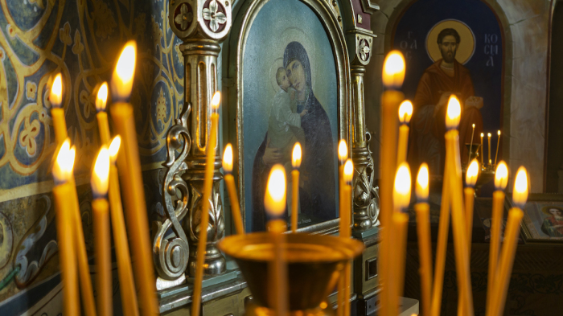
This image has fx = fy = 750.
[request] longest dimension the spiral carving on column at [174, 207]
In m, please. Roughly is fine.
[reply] 0.5 m.
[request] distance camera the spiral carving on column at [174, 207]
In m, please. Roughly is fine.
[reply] 2.3 m.
